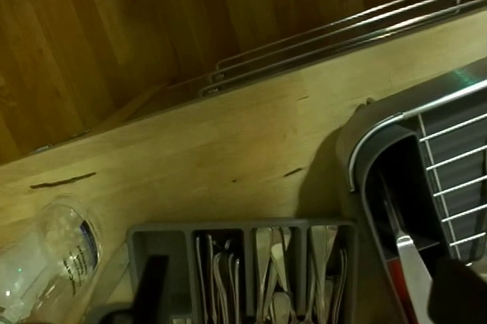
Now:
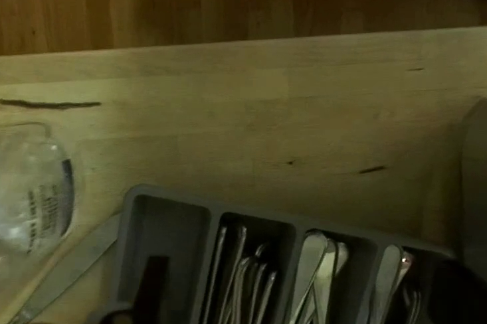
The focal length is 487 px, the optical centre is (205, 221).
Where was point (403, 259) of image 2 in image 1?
[329, 230]
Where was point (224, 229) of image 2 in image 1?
[197, 238]
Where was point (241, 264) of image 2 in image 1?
[215, 258]
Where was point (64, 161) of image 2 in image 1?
[82, 223]
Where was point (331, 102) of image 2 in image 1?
[250, 134]
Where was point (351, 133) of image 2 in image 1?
[270, 151]
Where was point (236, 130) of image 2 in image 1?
[190, 168]
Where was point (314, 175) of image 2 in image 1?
[253, 185]
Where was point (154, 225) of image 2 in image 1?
[154, 242]
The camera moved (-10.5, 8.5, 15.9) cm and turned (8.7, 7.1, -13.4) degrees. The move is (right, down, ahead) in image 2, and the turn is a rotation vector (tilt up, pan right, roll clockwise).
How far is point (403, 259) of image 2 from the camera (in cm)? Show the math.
Match in image 1: (329, 230)
Lens distortion: small
With the camera's turn undone = (329, 230) rotated by (-8.7, -7.1, 13.4) degrees = (254, 325)
Shift in x = 254 - 403 = -149 px
Pixels from centre = 254 - 205 = 49 px
Depth = (focal length · move right - pixels from centre · move ahead) / shift = (487 · (-10.5) - 49 · 15.9) / (-149) = (-5113.5 - 779.1) / (-149) = -5892.6 / (-149) = 39.5 cm
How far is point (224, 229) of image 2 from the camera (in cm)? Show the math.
Match in image 1: (197, 238)
Lens distortion: small
With the camera's turn undone = (197, 238) rotated by (-8.7, -7.1, 13.4) degrees = (123, 303)
Shift in x = 123 - 224 = -101 px
Pixels from centre = 123 - 205 = -82 px
Depth = (focal length · move right - pixels from centre · move ahead) / shift = (487 · (-10.5) - (-82) · 15.9) / (-101) = (-5113.5 - (-1303.8)) / (-101) = -3809.7 / (-101) = 37.7 cm
